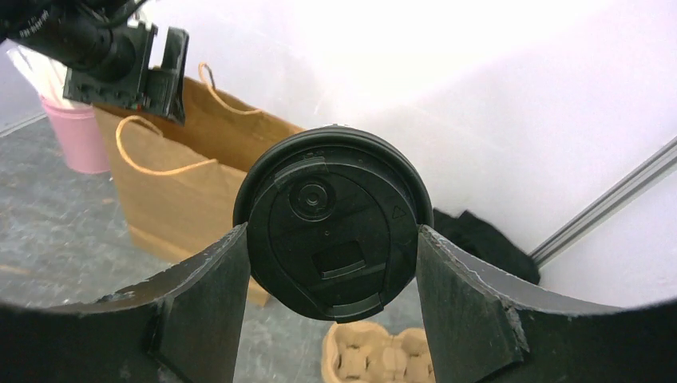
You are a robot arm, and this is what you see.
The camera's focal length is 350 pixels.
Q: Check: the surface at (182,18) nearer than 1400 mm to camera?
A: Yes
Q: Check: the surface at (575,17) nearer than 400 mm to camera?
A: No
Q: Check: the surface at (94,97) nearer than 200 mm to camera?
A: No
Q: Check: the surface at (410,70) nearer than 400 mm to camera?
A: No
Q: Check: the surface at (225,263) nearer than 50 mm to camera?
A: No
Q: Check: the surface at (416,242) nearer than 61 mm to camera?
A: No
